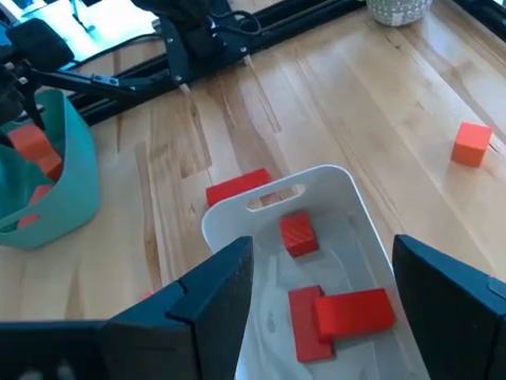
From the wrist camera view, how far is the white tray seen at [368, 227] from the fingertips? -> approx. 7.1 in
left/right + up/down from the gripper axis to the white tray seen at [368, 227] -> 2.0 in to the right, then 2.8 in down
